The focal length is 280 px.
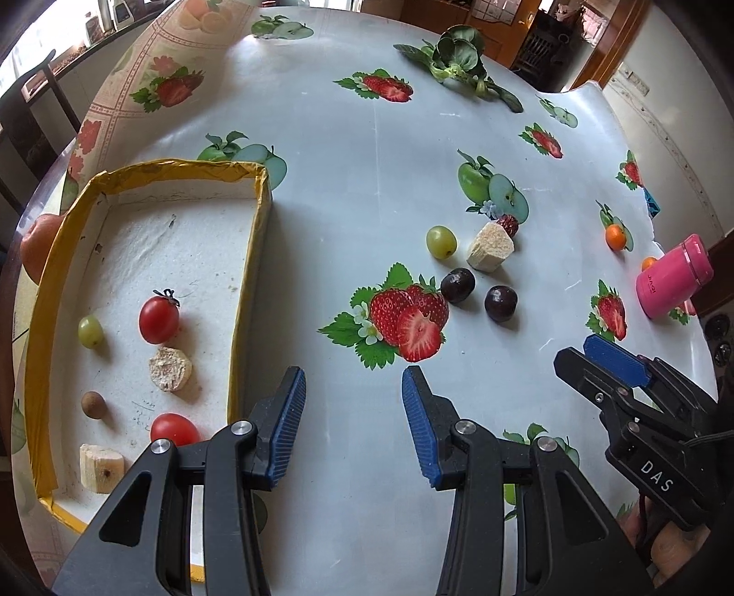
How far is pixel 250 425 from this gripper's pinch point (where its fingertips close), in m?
0.062

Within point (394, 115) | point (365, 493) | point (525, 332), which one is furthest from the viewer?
point (394, 115)

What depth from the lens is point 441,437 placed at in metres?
0.072

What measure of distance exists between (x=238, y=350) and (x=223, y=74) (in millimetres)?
326

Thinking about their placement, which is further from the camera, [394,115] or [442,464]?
[394,115]

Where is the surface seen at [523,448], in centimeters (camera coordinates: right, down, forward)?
(5.4, 4.6, 6.8)

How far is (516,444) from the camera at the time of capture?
7.0 cm

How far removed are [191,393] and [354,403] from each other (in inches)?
4.35

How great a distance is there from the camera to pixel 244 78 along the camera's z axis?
23.3cm

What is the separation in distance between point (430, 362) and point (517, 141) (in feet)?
1.055

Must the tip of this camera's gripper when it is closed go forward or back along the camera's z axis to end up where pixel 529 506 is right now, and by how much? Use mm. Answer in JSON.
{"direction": "back", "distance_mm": 80}

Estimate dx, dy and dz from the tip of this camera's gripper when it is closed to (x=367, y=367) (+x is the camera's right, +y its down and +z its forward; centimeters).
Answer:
(1.0, 1.0, 5.5)

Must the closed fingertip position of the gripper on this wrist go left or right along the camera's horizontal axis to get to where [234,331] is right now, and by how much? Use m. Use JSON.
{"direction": "left", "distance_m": 0.062}

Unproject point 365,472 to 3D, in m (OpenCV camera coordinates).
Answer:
(0.008, 0.111, 0.159)

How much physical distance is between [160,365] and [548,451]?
0.203 meters

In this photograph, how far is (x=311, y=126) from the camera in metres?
0.234

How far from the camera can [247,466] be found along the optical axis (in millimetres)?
65

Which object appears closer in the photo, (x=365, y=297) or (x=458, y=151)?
(x=365, y=297)

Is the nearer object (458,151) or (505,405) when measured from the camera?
(505,405)

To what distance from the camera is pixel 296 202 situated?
0.221m

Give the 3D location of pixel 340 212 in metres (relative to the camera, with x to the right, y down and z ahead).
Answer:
(-0.010, -0.072, 0.223)

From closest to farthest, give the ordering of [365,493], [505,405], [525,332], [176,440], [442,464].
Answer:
[442,464]
[176,440]
[365,493]
[505,405]
[525,332]

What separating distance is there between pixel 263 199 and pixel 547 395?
268mm

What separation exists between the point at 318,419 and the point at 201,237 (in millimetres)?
165

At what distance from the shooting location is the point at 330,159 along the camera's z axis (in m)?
0.232

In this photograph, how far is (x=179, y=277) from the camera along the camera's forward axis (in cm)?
18.8

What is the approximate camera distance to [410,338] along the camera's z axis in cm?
19.6
